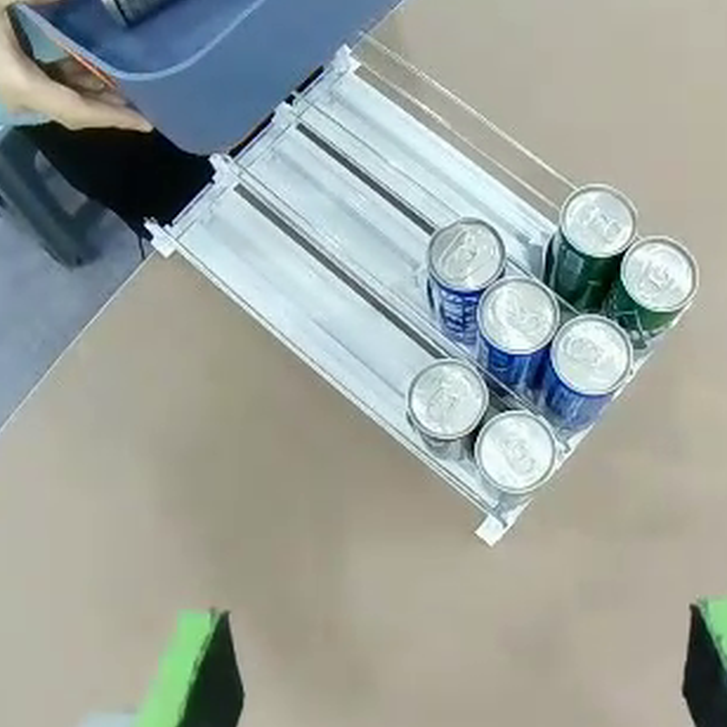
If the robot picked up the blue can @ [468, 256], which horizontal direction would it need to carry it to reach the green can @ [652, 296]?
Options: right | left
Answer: right
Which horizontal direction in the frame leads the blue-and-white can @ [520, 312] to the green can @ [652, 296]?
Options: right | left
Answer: right
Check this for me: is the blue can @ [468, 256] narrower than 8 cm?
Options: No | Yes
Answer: Yes
